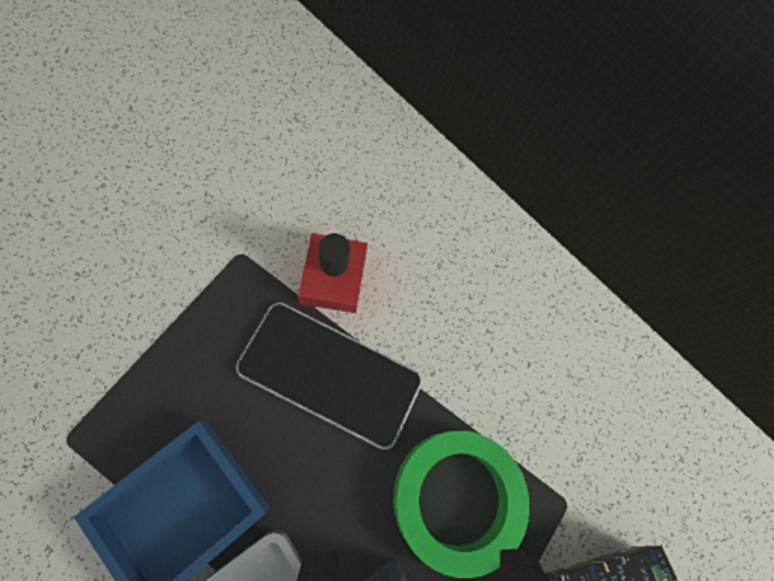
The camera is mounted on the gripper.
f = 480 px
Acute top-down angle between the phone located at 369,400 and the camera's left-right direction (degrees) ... 26
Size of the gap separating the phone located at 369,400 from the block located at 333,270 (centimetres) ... 0.8
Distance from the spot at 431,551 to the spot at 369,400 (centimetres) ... 13.0
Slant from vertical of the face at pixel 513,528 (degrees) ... 89
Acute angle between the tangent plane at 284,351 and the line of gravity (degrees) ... 90
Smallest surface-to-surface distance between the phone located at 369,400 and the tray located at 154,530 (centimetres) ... 4.7
